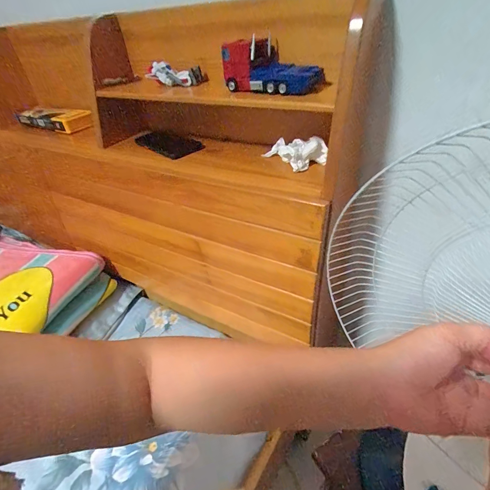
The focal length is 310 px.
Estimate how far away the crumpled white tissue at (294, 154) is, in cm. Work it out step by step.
Endpoints: (262, 156), (327, 153)
Real size ≈ 11.2 cm
Apparent size = √((327 − 262)² + (156 − 153)²) = 65 px
Depth = focal length × real size / apparent size = 310 × 11.2 / 65 = 53.4 cm
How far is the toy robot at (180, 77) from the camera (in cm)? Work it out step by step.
Endpoints: (147, 72), (206, 79)
Real size ≈ 11.5 cm
Apparent size = √((206 − 147)² + (79 − 72)²) = 59 px
Depth = focal length × real size / apparent size = 310 × 11.5 / 59 = 60.4 cm
